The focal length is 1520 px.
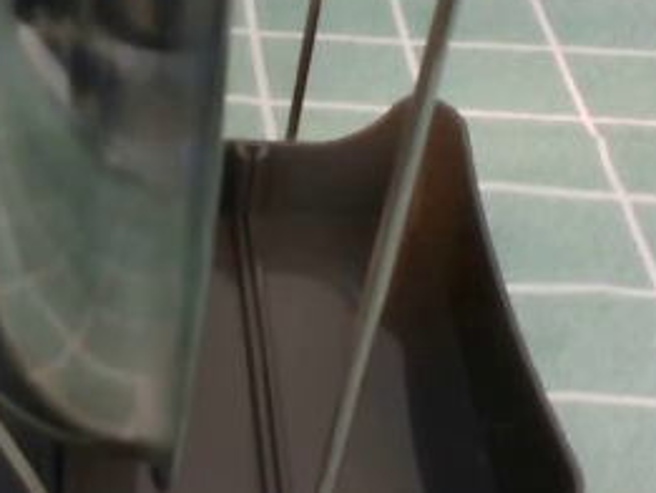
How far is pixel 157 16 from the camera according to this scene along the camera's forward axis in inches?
6.92

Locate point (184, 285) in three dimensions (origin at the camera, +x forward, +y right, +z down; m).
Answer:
(0.209, -0.020, 0.005)

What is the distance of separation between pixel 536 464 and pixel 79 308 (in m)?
0.148

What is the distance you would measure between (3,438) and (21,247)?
0.066m

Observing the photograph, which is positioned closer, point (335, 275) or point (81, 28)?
point (81, 28)

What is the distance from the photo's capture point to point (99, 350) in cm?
21.4

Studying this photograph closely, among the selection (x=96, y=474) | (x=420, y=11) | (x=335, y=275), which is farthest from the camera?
(x=420, y=11)

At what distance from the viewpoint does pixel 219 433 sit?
355 millimetres

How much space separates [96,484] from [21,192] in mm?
154

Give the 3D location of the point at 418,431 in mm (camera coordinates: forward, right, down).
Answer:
(364, 22, 44)

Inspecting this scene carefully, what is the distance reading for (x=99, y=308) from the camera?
8.20 inches

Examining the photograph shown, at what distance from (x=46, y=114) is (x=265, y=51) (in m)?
0.302

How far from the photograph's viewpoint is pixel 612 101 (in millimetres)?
499

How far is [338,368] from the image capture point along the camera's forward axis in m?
0.379

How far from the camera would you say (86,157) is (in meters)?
0.190

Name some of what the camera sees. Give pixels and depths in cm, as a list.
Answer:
- shiny steel pot lid [64,49]: 18.0 cm

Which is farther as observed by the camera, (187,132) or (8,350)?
(8,350)

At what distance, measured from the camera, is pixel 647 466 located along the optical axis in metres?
0.371
